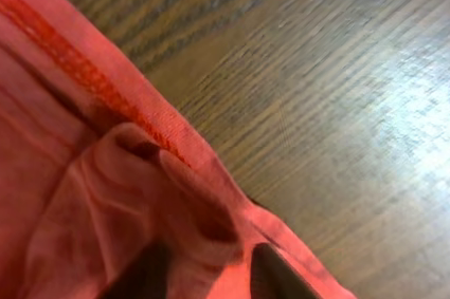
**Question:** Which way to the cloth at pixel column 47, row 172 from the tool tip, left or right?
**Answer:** left

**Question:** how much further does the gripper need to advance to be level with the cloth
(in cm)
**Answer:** roughly 1.6 centimetres

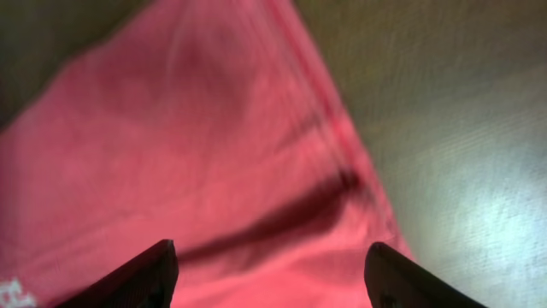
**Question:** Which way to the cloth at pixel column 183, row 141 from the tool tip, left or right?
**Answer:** left

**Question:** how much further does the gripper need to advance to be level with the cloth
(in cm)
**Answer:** roughly 12.7 centimetres

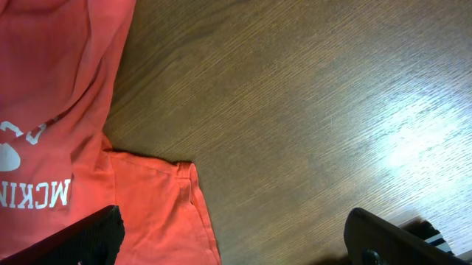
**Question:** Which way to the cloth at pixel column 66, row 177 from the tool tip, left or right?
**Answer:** left

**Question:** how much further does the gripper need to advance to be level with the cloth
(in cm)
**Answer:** roughly 16.2 centimetres

